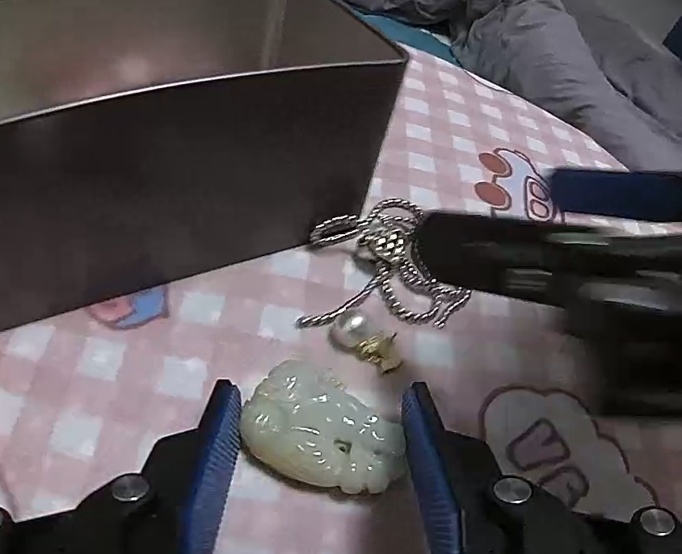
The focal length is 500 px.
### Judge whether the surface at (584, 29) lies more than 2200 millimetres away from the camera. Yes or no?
No

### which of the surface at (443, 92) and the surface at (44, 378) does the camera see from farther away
The surface at (443, 92)

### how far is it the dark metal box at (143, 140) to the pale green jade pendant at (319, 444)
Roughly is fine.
84 millimetres

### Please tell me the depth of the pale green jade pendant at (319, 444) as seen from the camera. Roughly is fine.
118 millimetres

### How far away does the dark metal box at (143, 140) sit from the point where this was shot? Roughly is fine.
105 millimetres

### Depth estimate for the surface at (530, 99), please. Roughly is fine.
738 millimetres

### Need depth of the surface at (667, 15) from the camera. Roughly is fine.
1237 millimetres

